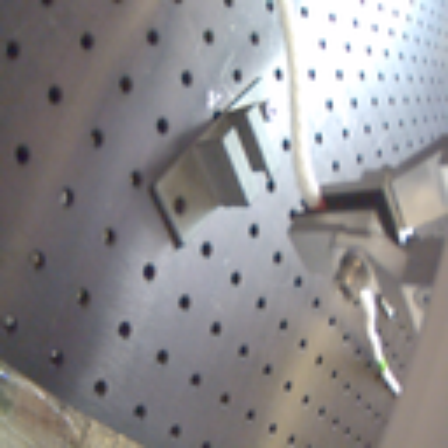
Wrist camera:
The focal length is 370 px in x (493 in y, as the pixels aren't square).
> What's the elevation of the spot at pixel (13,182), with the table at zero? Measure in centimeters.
0.0
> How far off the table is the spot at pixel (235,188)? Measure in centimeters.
2.3
